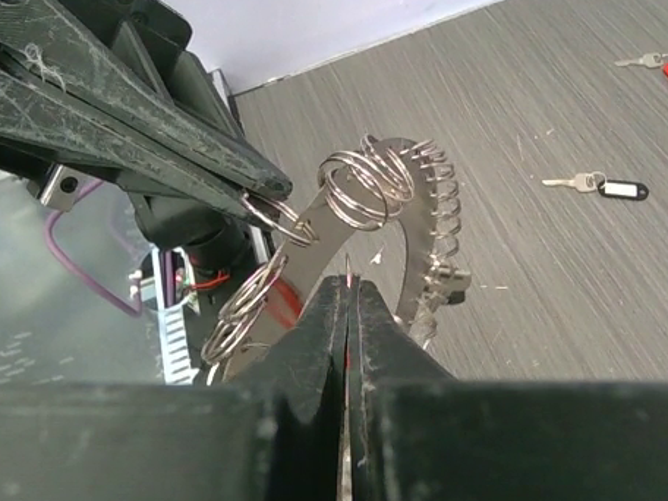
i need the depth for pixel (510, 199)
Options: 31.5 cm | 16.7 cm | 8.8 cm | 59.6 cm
59.6 cm
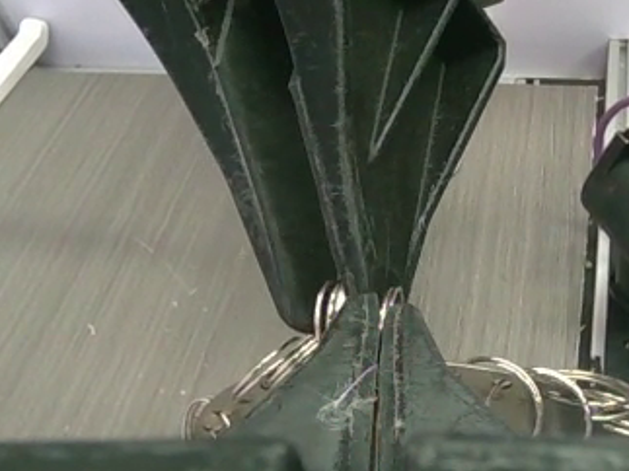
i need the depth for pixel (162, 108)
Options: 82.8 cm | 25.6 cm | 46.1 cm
82.8 cm
